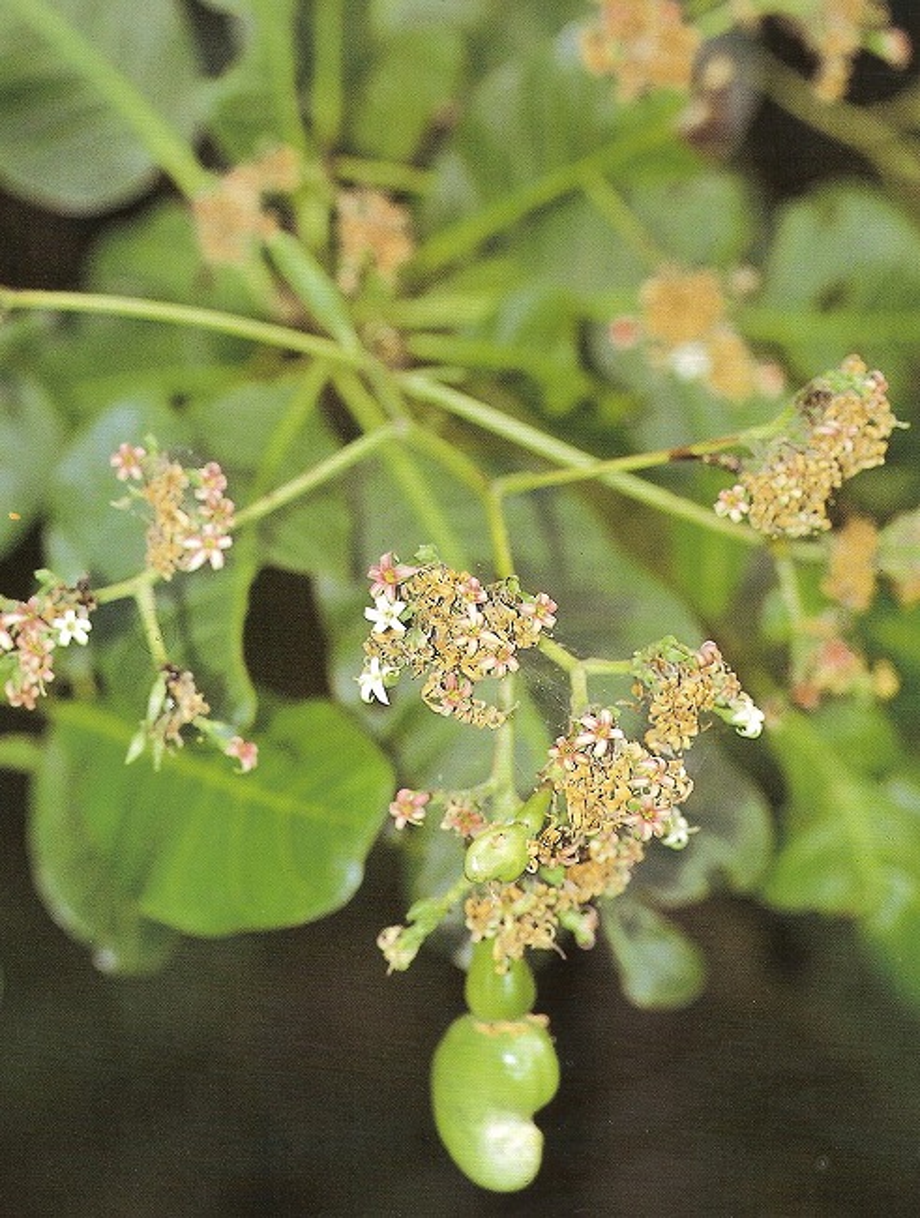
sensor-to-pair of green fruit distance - 39.8 cm
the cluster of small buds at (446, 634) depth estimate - 38.7 cm
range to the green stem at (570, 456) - 43.1 cm
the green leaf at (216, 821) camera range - 41.0 cm
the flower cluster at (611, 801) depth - 38.6 cm
